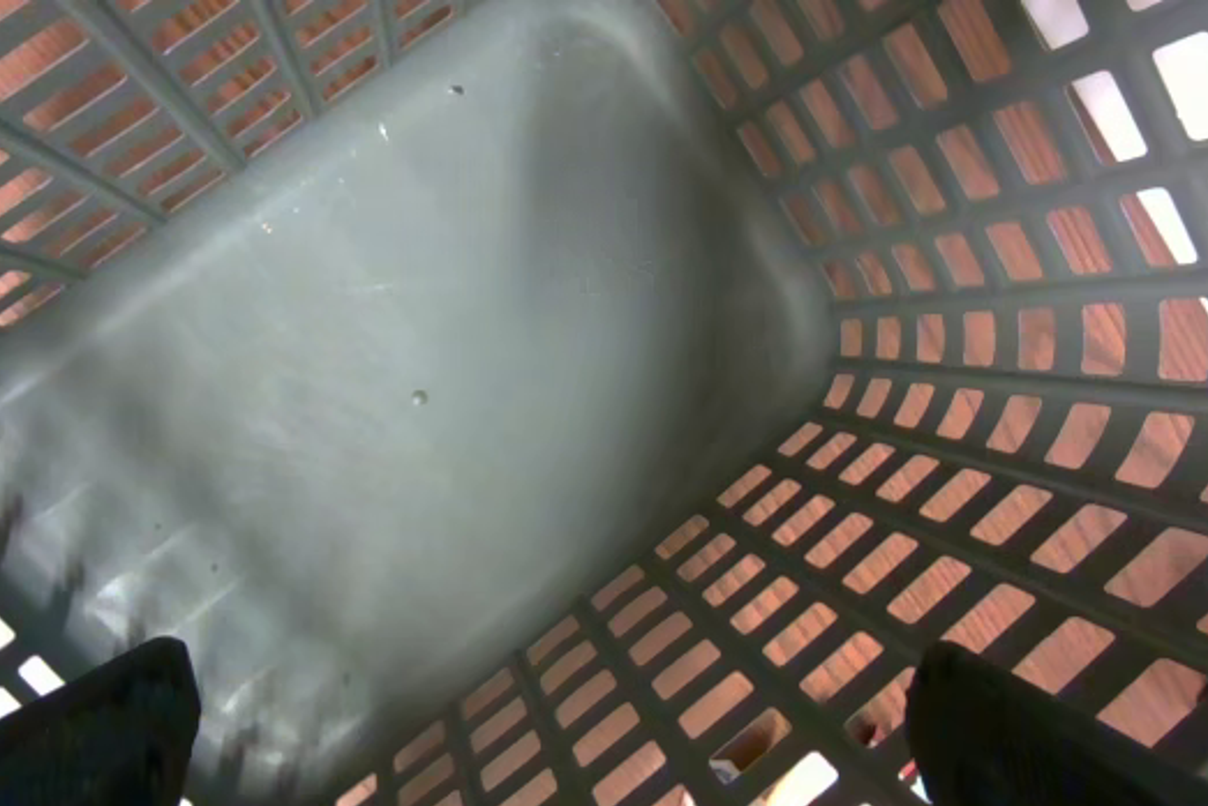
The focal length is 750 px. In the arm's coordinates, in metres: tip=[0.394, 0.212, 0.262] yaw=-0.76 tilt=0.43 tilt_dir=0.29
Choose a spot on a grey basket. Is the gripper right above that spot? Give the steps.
Grey basket: pixel (994, 158)
Spot straight below the gripper: (420, 442)
Offset right in the image: about 0.175 m
Offset up in the image: about 0.106 m
Image right, in the arm's axes = (cos(yaw), sin(yaw)) = (cos(-0.76), sin(-0.76)) = (0.725, -0.689)
Image up, in the arm's axes = (-sin(yaw), cos(yaw)) = (0.689, 0.725)
Move = offset right * image right + offset up * image up = 0.175 * (0.725, -0.689) + 0.106 * (0.689, 0.725) = (0.200, -0.044) m
Target = tip + move = (0.394, 0.212) + (0.200, -0.044) = (0.594, 0.168) m
Distance to move = sqrt(0.200^2 + (-0.044)^2) = 0.205 m
Lined up (within 0.02 m)? 0.205 >= 0.02, so no
